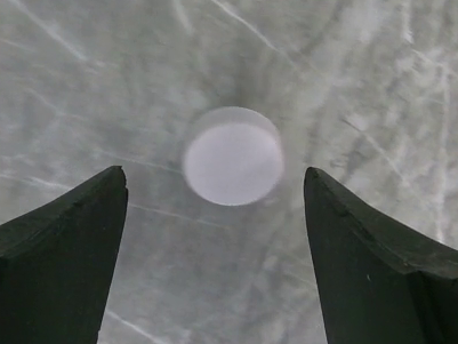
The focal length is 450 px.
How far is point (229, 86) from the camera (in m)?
0.17
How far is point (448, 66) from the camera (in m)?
0.17
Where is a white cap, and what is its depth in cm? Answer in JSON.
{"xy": [234, 153], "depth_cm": 17.0}
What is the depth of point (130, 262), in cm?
21.2
